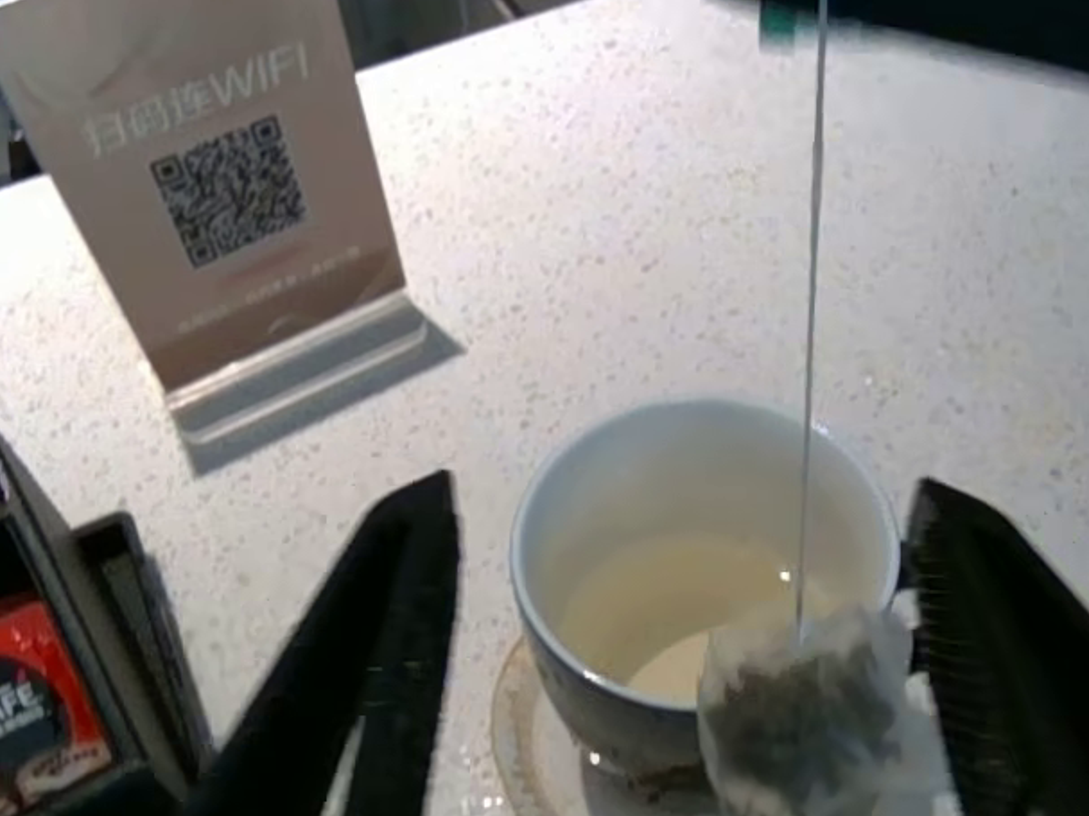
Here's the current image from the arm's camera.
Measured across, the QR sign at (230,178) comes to 4.4 centimetres.
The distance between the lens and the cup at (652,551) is 30.4 centimetres.
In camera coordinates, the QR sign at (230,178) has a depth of 38.0 centimetres.
